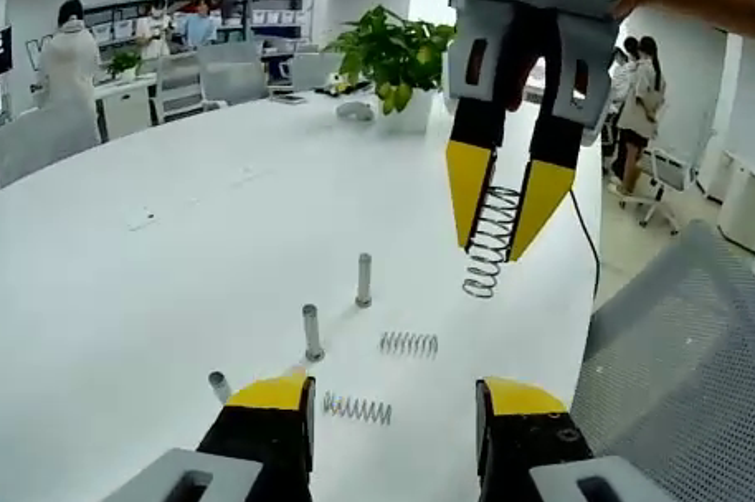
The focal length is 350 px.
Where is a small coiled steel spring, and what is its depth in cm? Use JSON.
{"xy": [405, 344], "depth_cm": 30.5}
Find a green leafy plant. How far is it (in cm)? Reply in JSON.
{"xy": [395, 52], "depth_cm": 76.4}
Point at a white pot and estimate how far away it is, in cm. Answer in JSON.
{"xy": [413, 121], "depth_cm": 88.8}
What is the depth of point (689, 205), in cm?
293.5
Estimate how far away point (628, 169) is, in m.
2.795
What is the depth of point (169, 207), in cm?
46.9
